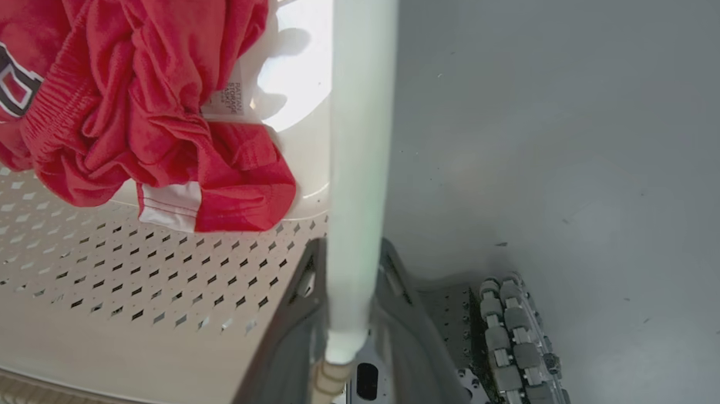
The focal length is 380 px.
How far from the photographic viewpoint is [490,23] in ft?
1.256

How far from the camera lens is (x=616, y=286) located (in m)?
0.443

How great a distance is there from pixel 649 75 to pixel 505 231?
20.4 cm

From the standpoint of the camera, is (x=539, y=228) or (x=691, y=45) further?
(x=539, y=228)

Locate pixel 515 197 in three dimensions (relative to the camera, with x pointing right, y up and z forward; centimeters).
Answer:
(17.6, 0.5, 43.8)

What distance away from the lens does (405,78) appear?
419mm

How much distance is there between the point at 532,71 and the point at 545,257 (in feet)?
0.693

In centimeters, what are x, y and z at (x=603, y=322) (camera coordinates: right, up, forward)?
(29.7, -14.8, 46.1)

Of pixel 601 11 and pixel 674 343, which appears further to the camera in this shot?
pixel 674 343

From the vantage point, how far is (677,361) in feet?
1.481

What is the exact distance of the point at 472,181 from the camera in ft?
1.453

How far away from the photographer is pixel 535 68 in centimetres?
38.9

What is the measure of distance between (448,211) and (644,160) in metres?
0.203

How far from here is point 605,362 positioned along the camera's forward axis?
1.563 feet

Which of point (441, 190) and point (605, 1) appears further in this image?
point (441, 190)

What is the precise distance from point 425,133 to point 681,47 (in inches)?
9.59

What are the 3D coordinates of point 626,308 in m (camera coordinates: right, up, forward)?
(0.316, -0.127, 0.448)

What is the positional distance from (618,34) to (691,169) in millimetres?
158

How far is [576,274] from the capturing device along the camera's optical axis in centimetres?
45.0

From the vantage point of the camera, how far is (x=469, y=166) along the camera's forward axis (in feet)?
1.437

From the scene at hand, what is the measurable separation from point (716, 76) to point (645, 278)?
8.54 inches
